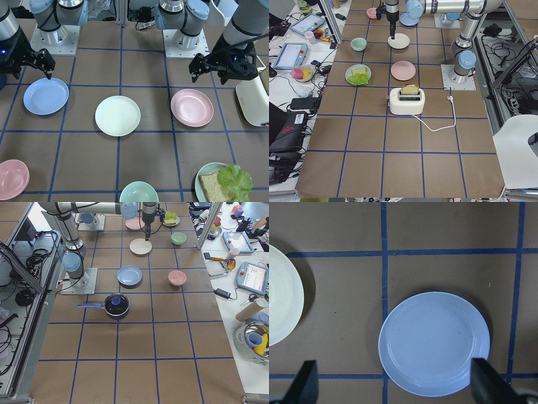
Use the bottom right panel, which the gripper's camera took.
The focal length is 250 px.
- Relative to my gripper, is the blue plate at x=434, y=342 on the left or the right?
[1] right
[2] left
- 1
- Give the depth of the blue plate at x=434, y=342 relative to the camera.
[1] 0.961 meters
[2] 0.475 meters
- 2
